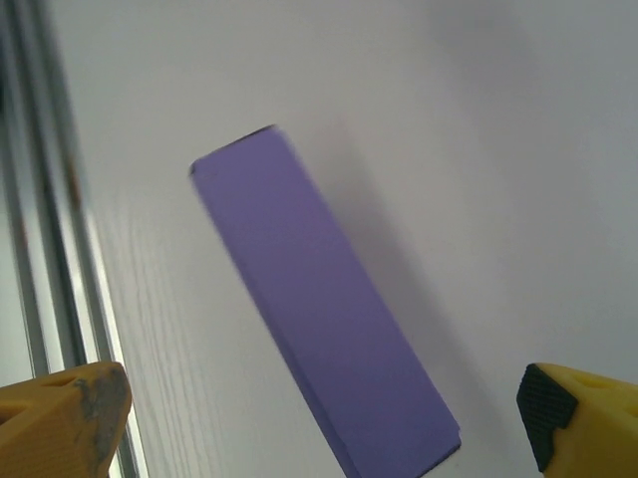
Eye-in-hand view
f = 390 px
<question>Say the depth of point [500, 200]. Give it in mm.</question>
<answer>Roughly 278 mm.</answer>
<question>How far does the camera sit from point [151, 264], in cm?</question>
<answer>Roughly 25.7 cm.</answer>
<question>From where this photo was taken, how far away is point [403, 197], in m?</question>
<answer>Roughly 0.276 m.</answer>
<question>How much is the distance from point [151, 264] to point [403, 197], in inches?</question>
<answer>Roughly 7.0 in.</answer>
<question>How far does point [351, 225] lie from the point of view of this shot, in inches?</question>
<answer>Roughly 10.6 in.</answer>
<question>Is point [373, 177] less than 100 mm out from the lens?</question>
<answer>No.</answer>
